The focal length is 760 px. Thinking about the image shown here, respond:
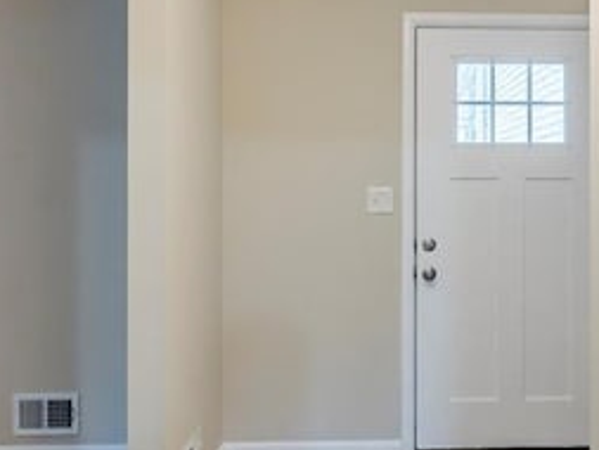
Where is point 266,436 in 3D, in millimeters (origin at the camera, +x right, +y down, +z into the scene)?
(-131, 936, 3494)

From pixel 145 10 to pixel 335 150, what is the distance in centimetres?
122

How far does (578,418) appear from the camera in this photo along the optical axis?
3.36 m

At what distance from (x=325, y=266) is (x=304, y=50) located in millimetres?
970

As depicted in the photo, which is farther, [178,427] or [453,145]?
[453,145]

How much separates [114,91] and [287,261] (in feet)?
3.51

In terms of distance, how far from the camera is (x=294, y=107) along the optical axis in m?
3.39

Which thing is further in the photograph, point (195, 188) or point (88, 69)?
point (88, 69)

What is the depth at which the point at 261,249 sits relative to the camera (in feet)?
11.3

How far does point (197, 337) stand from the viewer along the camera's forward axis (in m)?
2.99

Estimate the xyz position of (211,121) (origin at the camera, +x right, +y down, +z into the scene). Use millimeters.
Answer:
(-356, -438, 3233)

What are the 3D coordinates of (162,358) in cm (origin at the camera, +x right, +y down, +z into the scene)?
(-42, 41, 249)

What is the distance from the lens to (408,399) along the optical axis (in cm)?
343

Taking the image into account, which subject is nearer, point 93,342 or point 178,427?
point 178,427

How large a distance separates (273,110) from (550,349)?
165 centimetres

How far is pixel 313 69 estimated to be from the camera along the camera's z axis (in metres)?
3.37

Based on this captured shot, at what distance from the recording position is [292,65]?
11.1 ft

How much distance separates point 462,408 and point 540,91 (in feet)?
4.85

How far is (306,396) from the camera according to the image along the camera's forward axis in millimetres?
3476

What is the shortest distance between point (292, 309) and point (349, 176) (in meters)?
0.65

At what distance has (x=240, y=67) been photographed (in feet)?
11.2
